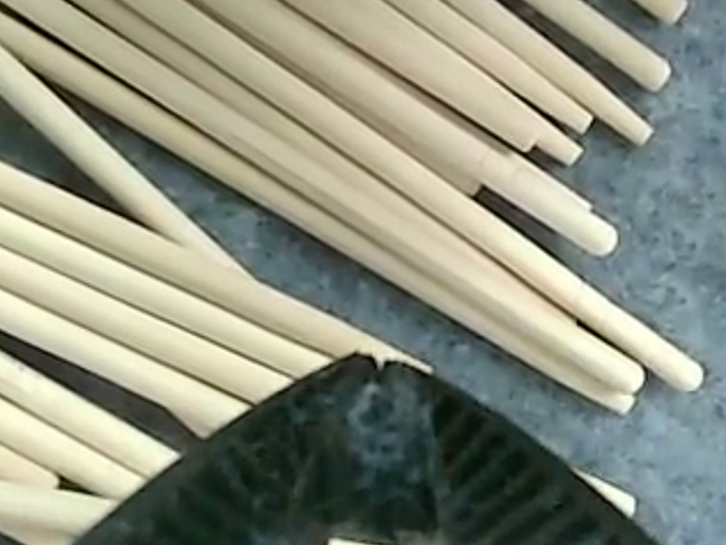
The point at (74, 240) sits 160 mm from the camera.
The straight-line distance between the point at (497, 272) and the point at (10, 502) is 81 mm.
Seen from the camera, the point at (134, 58) lies at a depth of 165 mm.
Along the camera's viewing axis, the point at (207, 325) is 162 mm out.
The point at (198, 267) has a depth from the camera of 161 mm.
The 3D distance between the point at (198, 267) and the point at (74, 240) comes to 19 mm.
